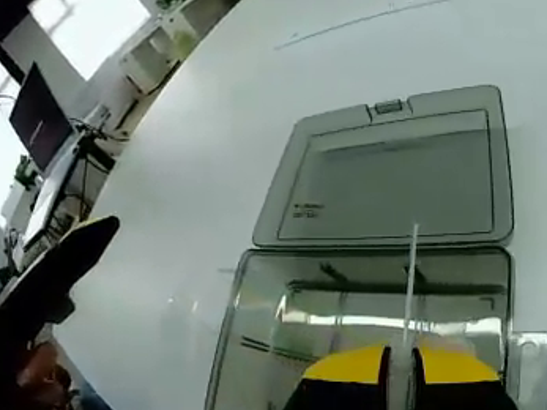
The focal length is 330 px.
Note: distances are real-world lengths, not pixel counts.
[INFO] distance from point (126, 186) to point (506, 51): 629 millimetres
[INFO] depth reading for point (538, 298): 130 millimetres
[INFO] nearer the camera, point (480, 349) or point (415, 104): point (480, 349)
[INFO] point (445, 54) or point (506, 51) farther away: point (445, 54)
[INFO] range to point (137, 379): 306 millimetres
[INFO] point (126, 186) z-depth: 600 millimetres
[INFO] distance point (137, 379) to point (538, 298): 369 millimetres
